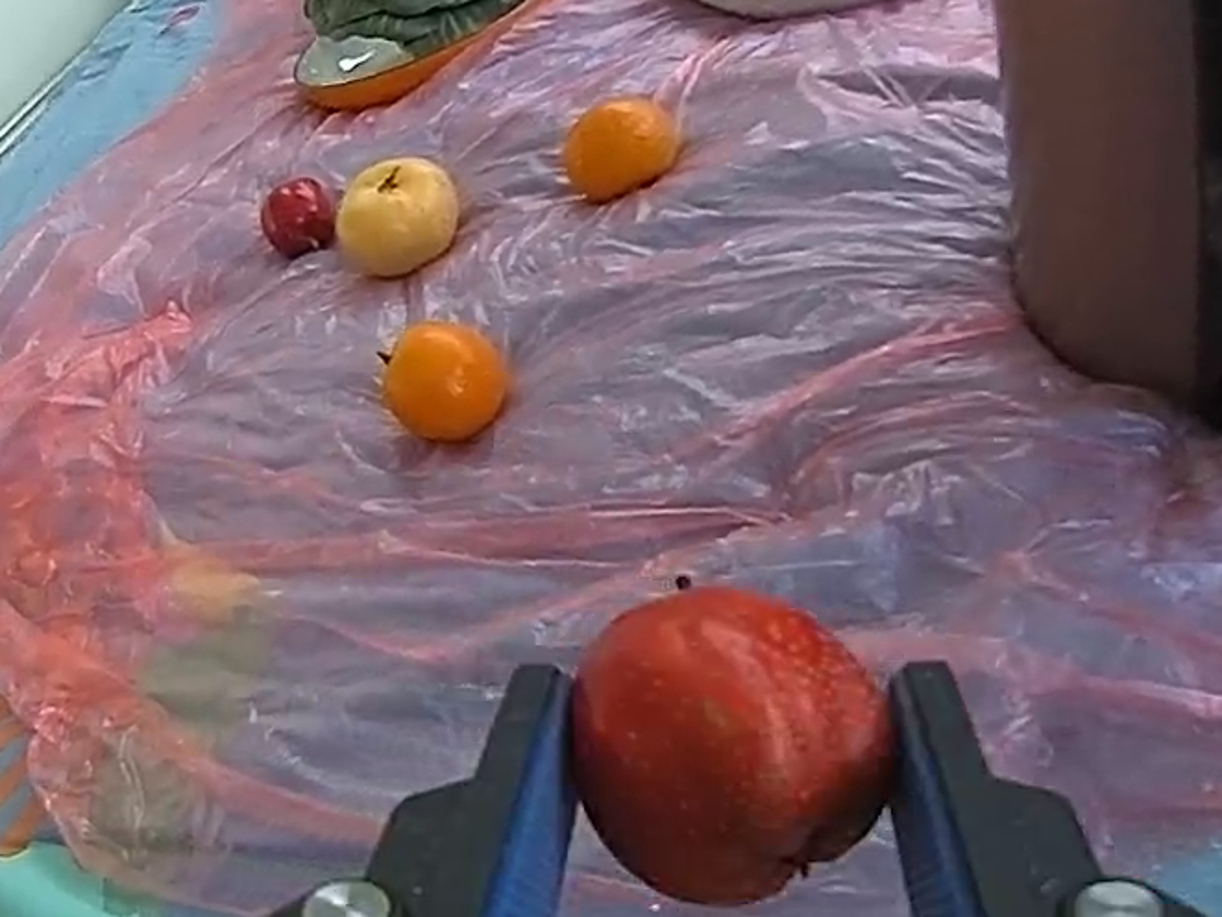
Width-wise, the red apple comes in at 3 centimeters.
